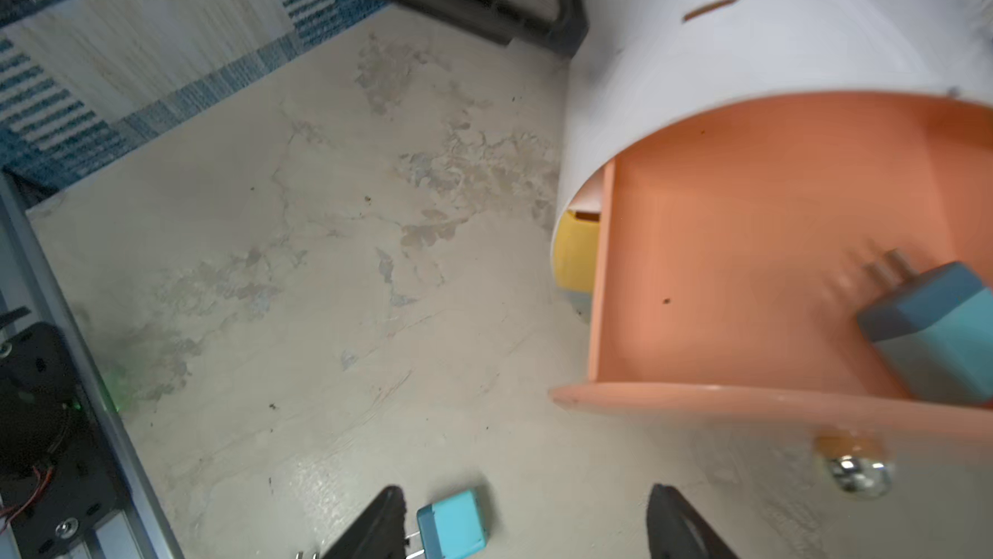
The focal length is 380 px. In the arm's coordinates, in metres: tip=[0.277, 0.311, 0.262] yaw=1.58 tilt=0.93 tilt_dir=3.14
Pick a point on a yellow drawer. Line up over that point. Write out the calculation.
Yellow drawer: at (573, 254)
Where the gripper would land: (523, 503)
Offset right in the image ≈ 0.027 m
Offset up in the image ≈ 0.130 m
Image right, in the arm's axes = (cos(yaw), sin(yaw)) = (cos(1.58), sin(1.58)) = (-0.009, 1.000)
Image up, in the arm's axes = (-sin(yaw), cos(yaw)) = (-1.000, -0.009)
Move = offset right × image right + offset up × image up = 0.027 × (-0.009, 1.000) + 0.130 × (-1.000, -0.009) = (-0.130, 0.026) m
Goal = tip + move = (0.277, 0.311) + (-0.130, 0.026) = (0.147, 0.337) m
Length of the move = √((-0.130)² + 0.026²) = 0.133 m
Already lined up (within 0.02 m)? 0.133 ≥ 0.02, so no
